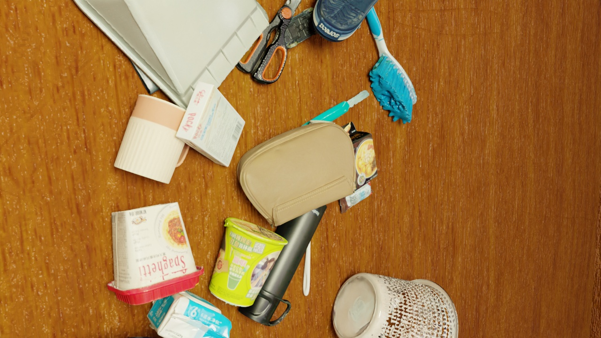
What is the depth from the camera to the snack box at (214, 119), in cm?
65.6
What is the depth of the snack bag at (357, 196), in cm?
94.4
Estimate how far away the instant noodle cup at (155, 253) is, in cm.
61.6
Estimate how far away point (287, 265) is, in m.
0.770
